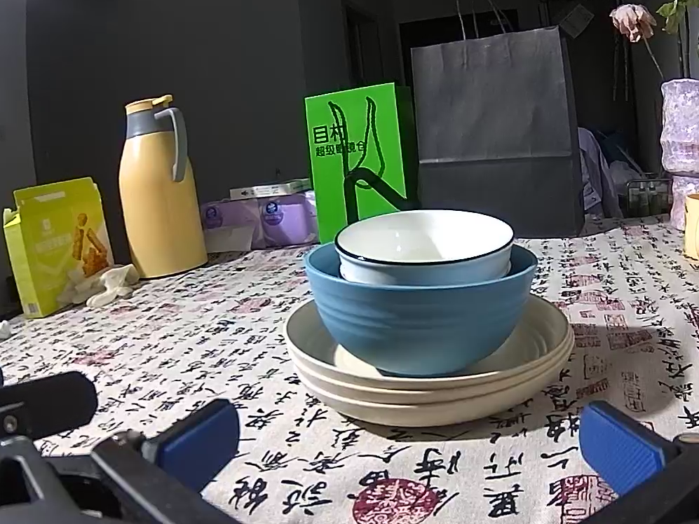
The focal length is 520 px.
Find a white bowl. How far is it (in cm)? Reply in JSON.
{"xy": [423, 245], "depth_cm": 39.3}
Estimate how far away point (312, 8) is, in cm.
307.4
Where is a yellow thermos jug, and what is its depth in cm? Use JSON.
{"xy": [158, 182], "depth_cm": 80.4}
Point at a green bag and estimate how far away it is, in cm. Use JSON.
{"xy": [360, 131], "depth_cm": 86.9}
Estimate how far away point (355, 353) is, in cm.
31.3
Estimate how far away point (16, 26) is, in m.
2.190
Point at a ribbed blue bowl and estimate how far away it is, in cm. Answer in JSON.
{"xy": [411, 331], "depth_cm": 28.3}
